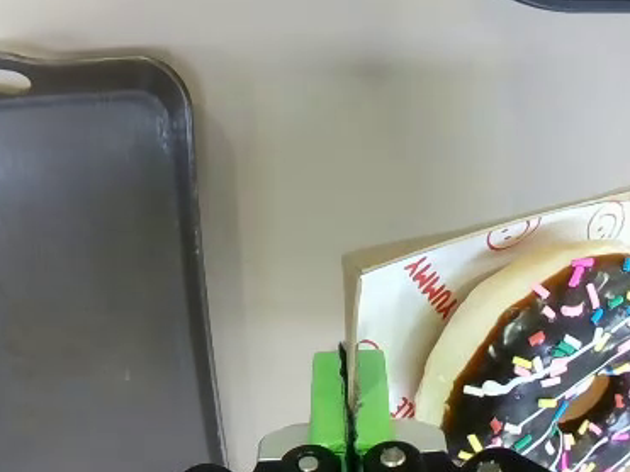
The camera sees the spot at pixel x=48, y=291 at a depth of 37.5 cm.
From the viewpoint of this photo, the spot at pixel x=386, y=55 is 33.2 cm away.
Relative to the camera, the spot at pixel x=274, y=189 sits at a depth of 35.6 cm.
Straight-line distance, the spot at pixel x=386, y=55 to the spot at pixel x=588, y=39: 12.3 cm.
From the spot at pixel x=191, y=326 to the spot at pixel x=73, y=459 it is 15.5 cm.
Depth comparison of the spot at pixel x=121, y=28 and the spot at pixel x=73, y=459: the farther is the spot at pixel x=73, y=459.
